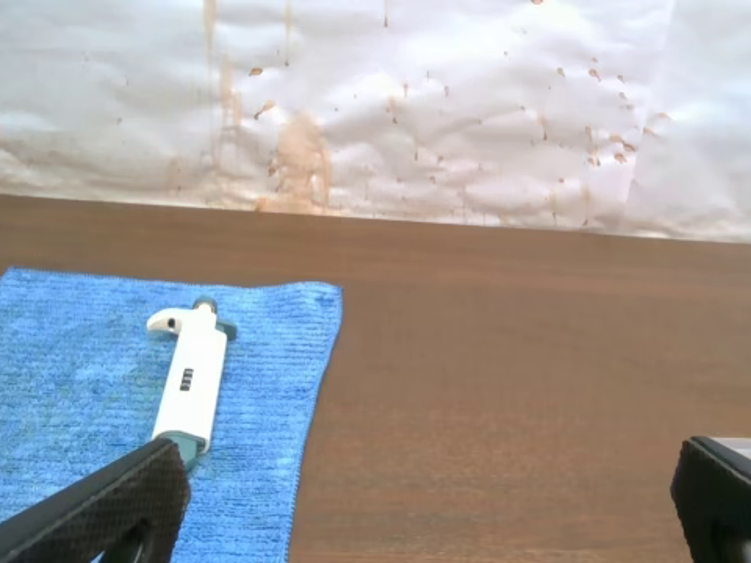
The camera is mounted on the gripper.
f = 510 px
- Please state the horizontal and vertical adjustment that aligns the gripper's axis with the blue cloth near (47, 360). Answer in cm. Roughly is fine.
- left: 27 centimetres, then down: 13 centimetres
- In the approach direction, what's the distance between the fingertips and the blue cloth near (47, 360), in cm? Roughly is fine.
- roughly 20 centimetres
